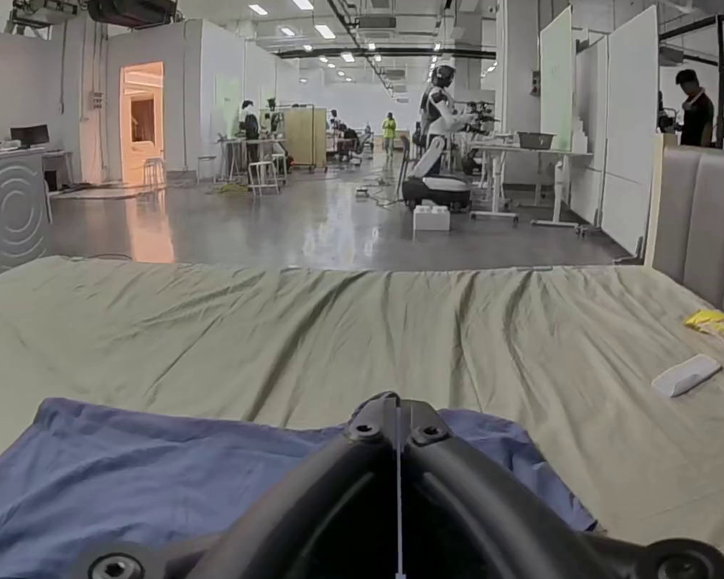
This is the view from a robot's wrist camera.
Input: what depth is the spot at [439, 253] at
(A) 466 centimeters
(B) 293 centimeters
Output: B
Input: the depth at the spot at [213, 156]?
(A) 658 centimeters
(B) 137 centimeters
(C) 1443 centimeters
(D) 301 centimeters
Output: A
Input: The spot at [282, 302] and the spot at [376, 112]: how much farther off is the second one?
(A) 575 centimeters
(B) 858 centimeters
Output: A
Input: In this picture, how far from the camera is the spot at [262, 216]?
(A) 433 centimeters
(B) 210 centimeters
Output: A
Input: How far is the spot at [376, 112] located from the spot at [151, 396]?
(A) 689 centimeters
(B) 1398 centimeters
Output: A
Input: Let me know the depth of the spot at [268, 27].
(A) 662 centimeters
(B) 2034 centimeters
(C) 378 centimeters
(D) 1160 centimeters
Output: A
Input: How far does the camera sit from the spot at [151, 396]?
(A) 110 centimeters
(B) 53 centimeters
Output: B
Input: How far is the spot at [282, 302] from the spot at [262, 216]?
(A) 368 centimeters
(B) 81 centimeters
(C) 172 centimeters
Output: A
